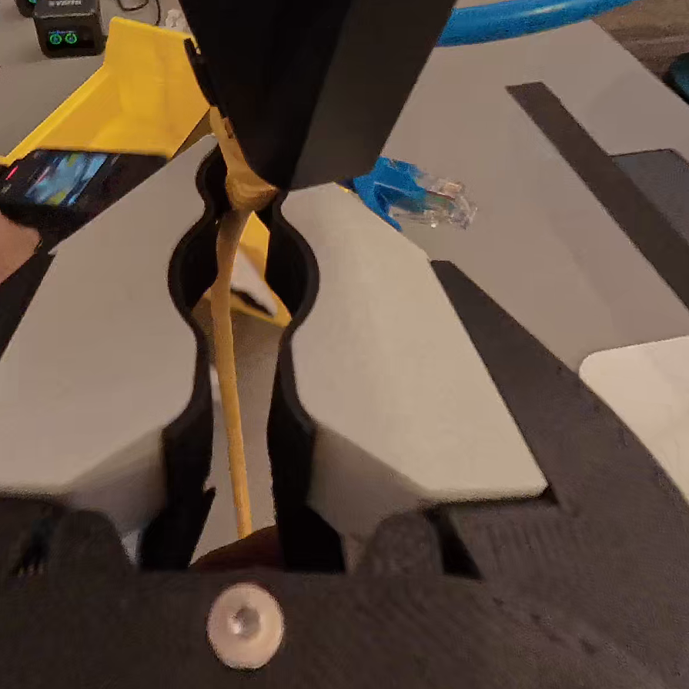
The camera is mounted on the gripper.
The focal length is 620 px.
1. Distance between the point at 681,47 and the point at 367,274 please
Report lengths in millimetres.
2442
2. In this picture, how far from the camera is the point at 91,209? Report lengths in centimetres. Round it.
25
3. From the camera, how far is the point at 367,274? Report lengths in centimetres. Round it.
9
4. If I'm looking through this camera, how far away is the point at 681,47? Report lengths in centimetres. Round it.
205
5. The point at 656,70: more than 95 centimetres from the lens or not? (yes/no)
yes
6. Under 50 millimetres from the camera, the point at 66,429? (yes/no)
no
